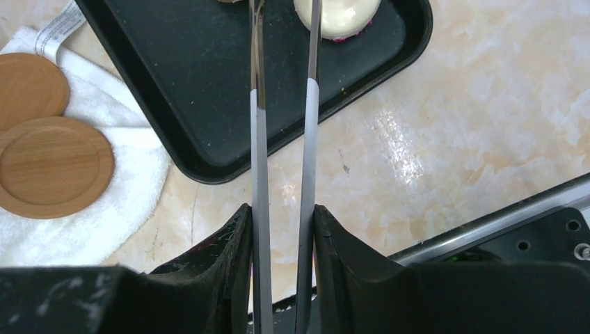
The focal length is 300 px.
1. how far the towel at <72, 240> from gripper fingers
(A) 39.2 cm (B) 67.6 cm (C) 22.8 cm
C
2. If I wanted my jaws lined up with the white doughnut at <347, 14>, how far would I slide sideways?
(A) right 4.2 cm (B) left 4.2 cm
A
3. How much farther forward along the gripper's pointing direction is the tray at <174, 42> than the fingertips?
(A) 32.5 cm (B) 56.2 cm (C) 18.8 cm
C
